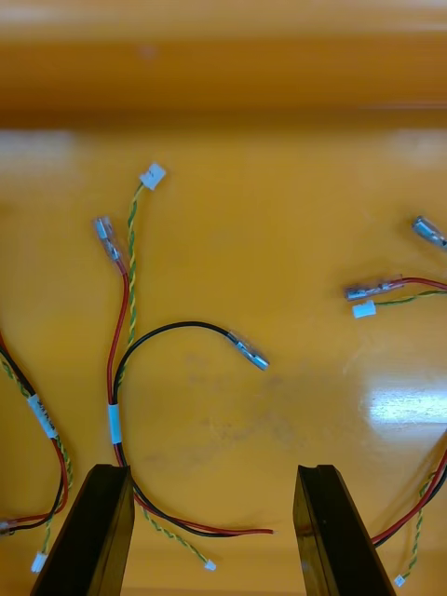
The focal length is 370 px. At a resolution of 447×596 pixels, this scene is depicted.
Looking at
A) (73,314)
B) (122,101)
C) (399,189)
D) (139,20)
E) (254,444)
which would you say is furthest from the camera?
(254,444)

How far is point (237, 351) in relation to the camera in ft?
0.524

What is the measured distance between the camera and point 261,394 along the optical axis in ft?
0.550

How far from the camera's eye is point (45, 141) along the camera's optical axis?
0.130 meters

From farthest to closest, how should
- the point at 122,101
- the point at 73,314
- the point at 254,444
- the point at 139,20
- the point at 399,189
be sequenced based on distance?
the point at 254,444, the point at 73,314, the point at 399,189, the point at 122,101, the point at 139,20

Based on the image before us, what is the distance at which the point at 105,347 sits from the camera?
161 mm

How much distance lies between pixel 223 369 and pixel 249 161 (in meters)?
0.087

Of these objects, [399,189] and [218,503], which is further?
[218,503]

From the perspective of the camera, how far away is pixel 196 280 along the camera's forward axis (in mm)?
148

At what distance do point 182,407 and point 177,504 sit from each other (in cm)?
6.5

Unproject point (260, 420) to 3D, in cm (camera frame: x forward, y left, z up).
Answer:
(17.3, -2.1, -5.8)

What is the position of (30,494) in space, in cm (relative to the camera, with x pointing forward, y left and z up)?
(19.6, 10.0, -10.6)

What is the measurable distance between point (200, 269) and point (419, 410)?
4.76 inches

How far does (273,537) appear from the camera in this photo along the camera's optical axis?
204mm

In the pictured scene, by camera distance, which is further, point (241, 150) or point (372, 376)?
point (372, 376)

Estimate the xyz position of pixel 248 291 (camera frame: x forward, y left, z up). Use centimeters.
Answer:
(14.9, -1.3, 0.2)

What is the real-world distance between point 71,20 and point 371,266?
0.404 feet

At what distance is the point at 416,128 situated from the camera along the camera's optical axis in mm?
125

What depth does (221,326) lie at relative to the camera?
15.5 cm

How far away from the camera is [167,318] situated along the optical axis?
0.155 m

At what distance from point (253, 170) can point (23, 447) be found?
172 millimetres

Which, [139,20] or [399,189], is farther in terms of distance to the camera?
[399,189]

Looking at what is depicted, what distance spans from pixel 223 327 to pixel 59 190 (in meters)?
0.083
